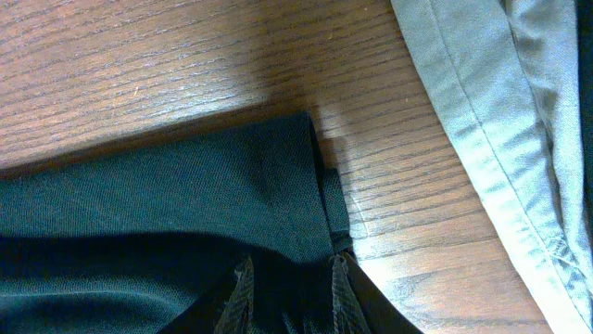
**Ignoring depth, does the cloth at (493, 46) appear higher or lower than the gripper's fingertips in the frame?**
Higher.

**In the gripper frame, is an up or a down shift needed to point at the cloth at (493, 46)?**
Up.

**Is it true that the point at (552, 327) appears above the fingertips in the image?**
No.

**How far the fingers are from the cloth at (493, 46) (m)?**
0.108 m.

